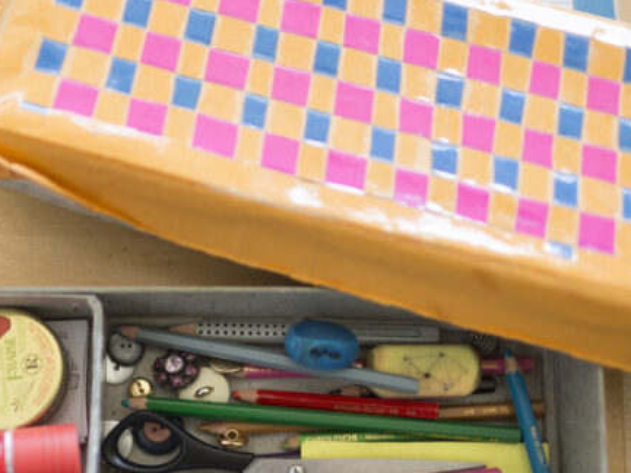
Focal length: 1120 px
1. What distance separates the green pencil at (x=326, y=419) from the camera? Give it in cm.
Around 47.9 cm.
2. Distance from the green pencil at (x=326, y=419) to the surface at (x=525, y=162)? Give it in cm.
I'd say 13.2 cm.
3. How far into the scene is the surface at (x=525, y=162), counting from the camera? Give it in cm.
Depth: 43.6 cm.
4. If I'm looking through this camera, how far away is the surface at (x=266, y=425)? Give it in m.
The camera is 0.487 m from the surface at (x=266, y=425).
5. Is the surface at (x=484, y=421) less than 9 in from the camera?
no
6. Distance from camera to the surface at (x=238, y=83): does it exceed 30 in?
no
